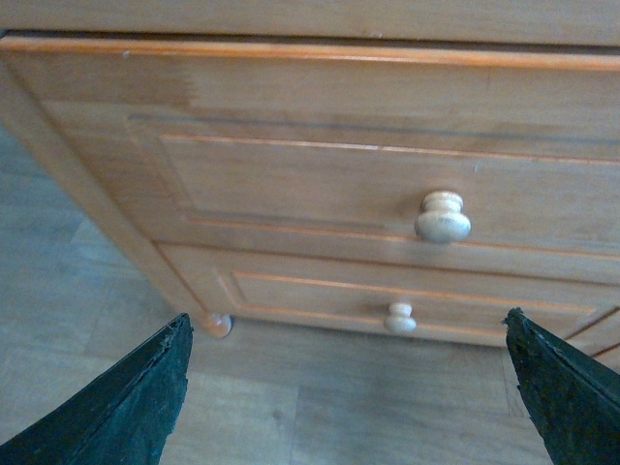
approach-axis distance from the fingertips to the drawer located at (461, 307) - 15.5 cm
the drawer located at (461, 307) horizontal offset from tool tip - right 10.8 cm
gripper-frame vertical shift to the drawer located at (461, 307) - down 12.6 cm
